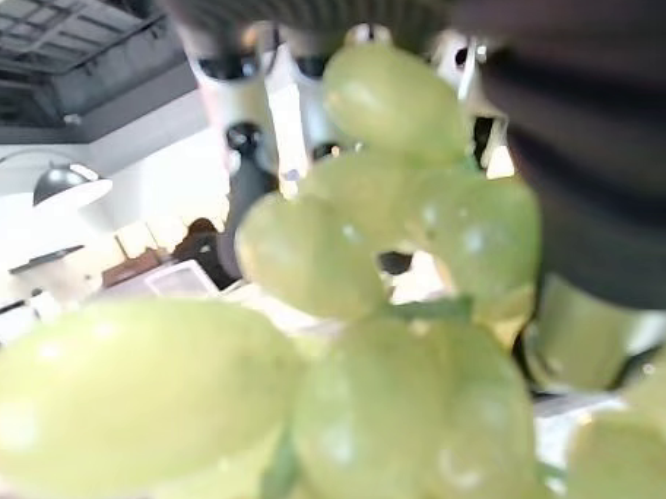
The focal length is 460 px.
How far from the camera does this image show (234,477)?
0.072 m

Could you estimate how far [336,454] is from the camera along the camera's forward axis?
0.062 meters

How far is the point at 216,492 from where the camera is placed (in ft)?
0.238

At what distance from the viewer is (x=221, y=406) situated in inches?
2.69

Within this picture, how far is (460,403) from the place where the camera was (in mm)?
62

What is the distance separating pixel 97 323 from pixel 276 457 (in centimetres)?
3.5

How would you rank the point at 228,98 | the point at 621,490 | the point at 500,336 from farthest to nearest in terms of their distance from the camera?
the point at 228,98 → the point at 500,336 → the point at 621,490

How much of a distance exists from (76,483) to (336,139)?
84 millimetres

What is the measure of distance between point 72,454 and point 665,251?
80 millimetres

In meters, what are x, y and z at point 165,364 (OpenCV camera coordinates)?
(-0.024, 0.017, 0.067)

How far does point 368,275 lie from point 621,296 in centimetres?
4.0

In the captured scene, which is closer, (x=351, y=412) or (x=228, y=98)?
(x=351, y=412)

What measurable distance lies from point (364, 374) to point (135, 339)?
0.033 meters

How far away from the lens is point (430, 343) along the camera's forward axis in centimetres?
6.7

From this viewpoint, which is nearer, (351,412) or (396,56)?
(351,412)

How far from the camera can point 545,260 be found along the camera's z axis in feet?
0.201

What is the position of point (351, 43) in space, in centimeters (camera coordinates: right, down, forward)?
(0.4, -4.0, 9.1)

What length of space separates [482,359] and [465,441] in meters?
0.012

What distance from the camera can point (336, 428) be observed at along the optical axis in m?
0.062

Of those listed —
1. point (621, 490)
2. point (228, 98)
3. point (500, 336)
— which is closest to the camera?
point (621, 490)

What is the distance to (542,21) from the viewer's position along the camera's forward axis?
0.051m

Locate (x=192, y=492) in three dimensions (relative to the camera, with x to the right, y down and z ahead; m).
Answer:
(-0.022, 0.039, 0.074)

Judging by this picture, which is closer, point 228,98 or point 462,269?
point 462,269
